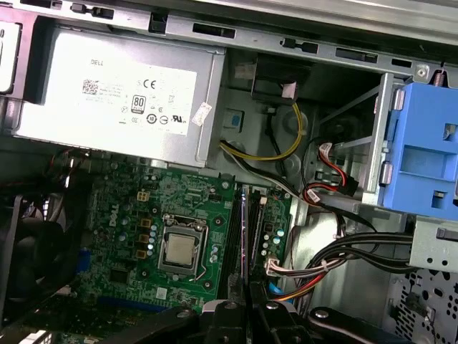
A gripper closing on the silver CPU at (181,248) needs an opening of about 4.5 cm.
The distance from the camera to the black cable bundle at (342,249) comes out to 27.0 cm.
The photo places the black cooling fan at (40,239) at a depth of 22.0 cm.
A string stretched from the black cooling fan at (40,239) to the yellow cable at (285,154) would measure 23.1 cm.
